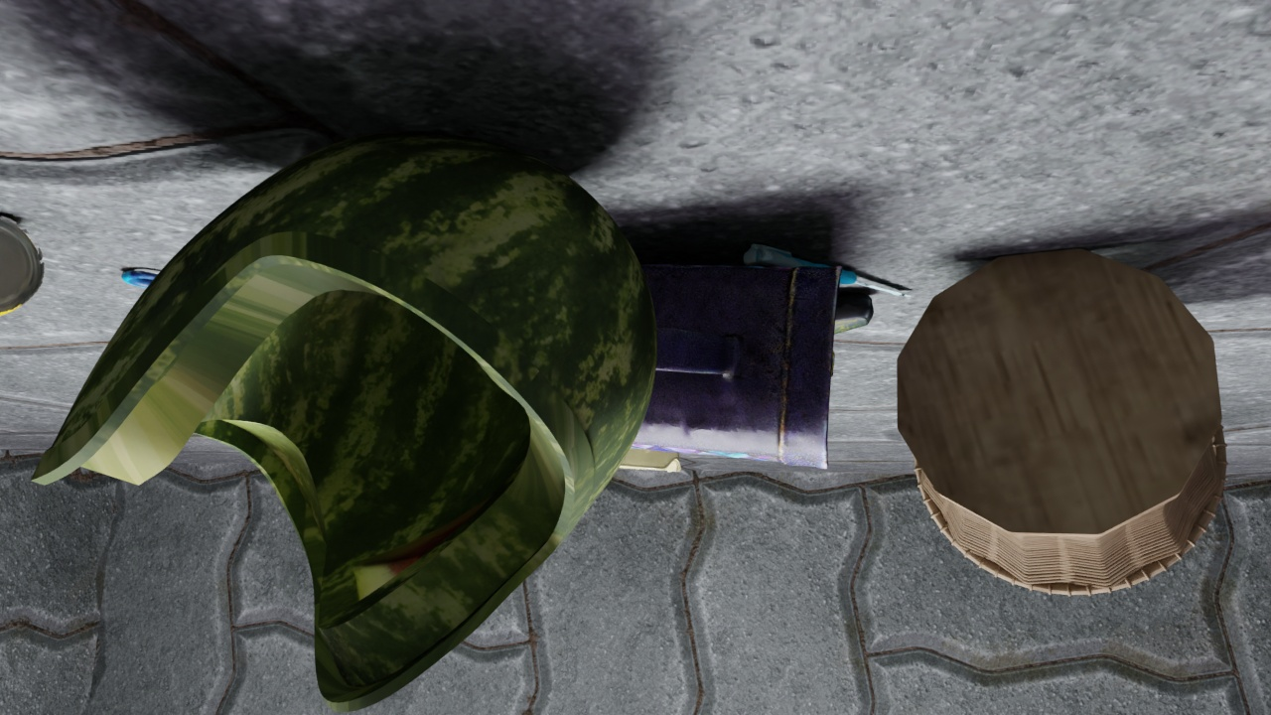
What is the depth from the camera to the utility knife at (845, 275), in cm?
64.0
